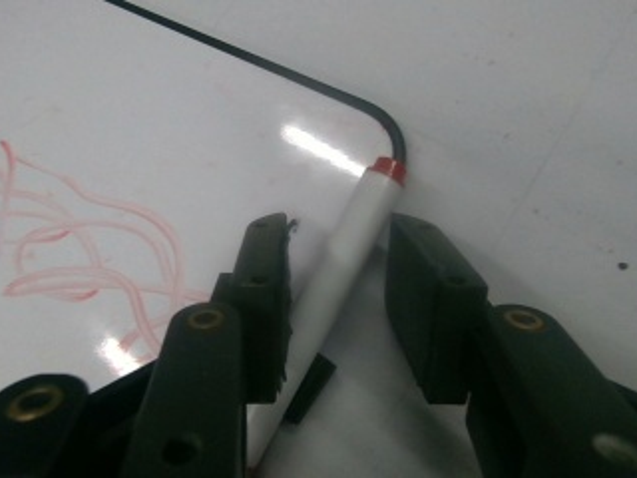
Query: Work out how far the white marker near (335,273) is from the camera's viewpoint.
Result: 95 mm.
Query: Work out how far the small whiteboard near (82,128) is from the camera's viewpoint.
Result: 147 mm.
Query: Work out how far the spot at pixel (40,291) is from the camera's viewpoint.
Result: 127 mm.
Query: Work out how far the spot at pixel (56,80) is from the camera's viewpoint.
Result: 157 mm.
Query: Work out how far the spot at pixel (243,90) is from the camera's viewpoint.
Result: 140 mm.
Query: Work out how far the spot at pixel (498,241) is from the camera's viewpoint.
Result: 111 mm.
